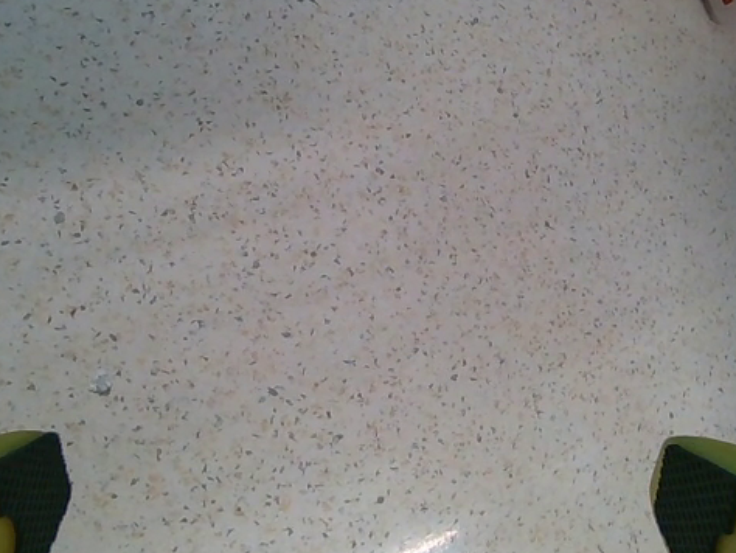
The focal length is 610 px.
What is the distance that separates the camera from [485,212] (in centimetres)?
33.8

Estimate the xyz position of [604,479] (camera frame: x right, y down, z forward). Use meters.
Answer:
(0.134, 0.114, 0.352)

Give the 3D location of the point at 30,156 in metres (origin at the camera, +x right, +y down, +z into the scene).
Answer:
(-0.139, -0.050, 0.240)

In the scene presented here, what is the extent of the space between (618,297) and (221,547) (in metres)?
0.265

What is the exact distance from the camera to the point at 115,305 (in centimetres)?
24.9

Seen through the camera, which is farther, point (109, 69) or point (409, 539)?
point (409, 539)

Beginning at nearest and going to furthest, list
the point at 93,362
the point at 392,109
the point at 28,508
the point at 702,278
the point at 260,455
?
1. the point at 28,508
2. the point at 93,362
3. the point at 260,455
4. the point at 392,109
5. the point at 702,278

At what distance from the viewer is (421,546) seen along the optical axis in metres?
0.297

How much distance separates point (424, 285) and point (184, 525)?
0.517 feet

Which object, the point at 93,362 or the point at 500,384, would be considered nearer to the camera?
the point at 93,362

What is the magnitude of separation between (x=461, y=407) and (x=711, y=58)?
0.340 meters

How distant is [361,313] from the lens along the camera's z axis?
29.8 centimetres

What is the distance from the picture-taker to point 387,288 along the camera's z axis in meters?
0.305

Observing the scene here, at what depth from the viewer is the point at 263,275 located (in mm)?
278

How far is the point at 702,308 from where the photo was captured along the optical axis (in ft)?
1.336

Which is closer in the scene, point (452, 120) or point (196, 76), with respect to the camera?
point (196, 76)

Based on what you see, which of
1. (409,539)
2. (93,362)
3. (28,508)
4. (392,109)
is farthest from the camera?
(392,109)

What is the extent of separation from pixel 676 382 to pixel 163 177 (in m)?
0.328

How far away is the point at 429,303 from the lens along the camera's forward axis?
31.5cm

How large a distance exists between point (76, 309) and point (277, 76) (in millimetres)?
144

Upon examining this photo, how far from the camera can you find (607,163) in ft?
1.267

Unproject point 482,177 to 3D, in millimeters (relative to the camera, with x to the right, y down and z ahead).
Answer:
(64, -56, 340)

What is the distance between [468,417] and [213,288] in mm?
146
